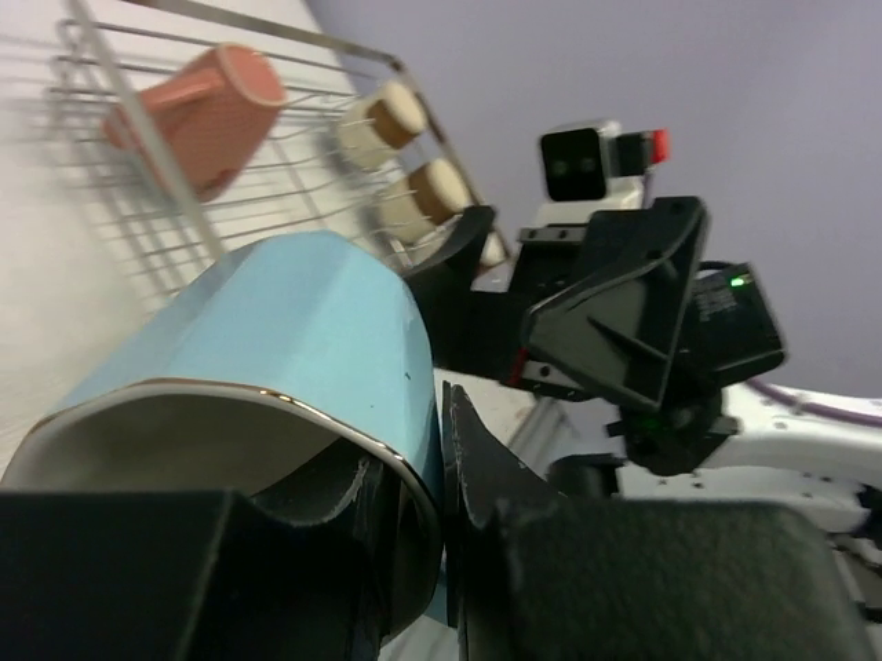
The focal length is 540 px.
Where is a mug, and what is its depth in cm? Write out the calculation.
Location: (383, 120)
Endpoints: (343, 156), (415, 93)
Apparent span = √((415 - 343)² + (156 - 93)²) = 96 px
Actual span ≈ 10.9 cm
Depth = focal length × actual span / apparent span = 540 × 10.9 / 96 = 61.3 cm
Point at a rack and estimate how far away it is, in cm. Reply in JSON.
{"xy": [163, 237], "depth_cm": 41.2}
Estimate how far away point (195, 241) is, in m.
0.433
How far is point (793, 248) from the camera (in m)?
0.644
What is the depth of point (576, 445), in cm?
84.0
